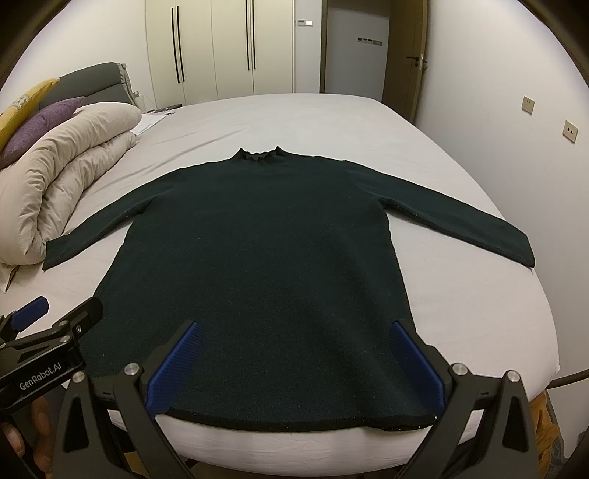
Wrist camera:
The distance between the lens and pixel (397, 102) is 184.0 centimetres.
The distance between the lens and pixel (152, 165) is 55.6 centimetres.
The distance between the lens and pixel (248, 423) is 15.5 centimetres.
